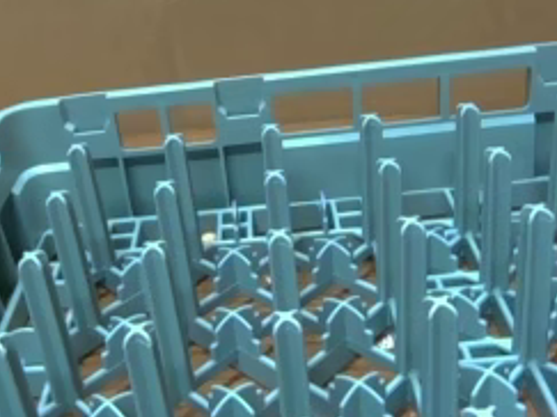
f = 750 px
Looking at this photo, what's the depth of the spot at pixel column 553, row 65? From the lens, the spot at pixel column 553, row 65 is about 16.8 inches away.
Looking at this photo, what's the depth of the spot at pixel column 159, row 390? From the lens, the spot at pixel column 159, row 390 is about 10.6 inches away.
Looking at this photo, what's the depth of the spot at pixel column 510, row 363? From the lens, the spot at pixel column 510, row 363 is about 13.6 inches away.
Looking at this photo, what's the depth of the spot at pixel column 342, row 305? From the lens, the spot at pixel column 342, row 305 is about 14.2 inches away.
